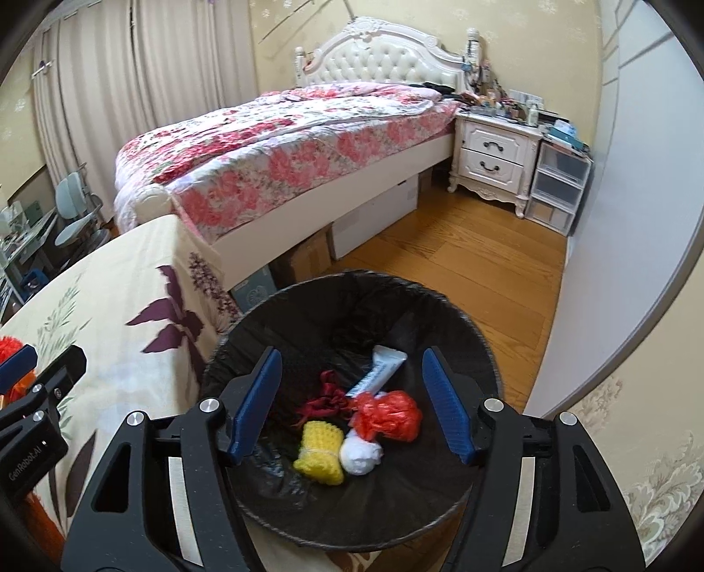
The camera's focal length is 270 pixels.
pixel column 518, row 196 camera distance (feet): 4.4
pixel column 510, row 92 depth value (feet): 4.2
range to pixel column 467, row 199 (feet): 5.2
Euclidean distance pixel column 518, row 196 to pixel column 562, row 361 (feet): 3.8
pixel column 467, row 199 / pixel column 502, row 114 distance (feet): 2.1
